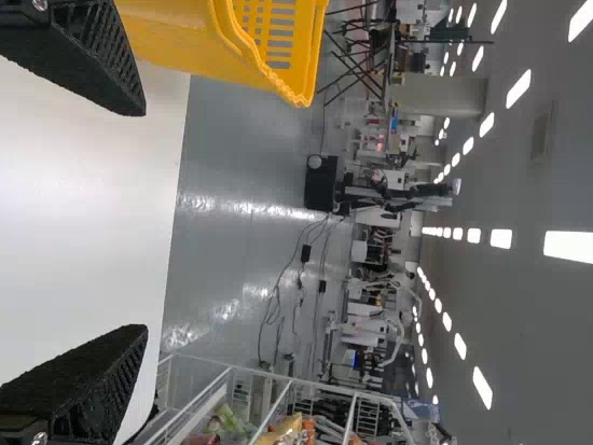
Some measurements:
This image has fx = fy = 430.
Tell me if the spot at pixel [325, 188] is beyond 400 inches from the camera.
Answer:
No
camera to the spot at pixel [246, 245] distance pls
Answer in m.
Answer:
Roughly 3.043 metres
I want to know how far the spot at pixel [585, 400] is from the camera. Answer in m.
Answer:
Roughly 3.420 metres
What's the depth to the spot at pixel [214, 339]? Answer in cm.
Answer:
Roughly 266.1 centimetres
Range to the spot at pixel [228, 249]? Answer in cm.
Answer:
Roughly 271.4 centimetres
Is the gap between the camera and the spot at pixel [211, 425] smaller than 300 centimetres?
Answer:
Yes
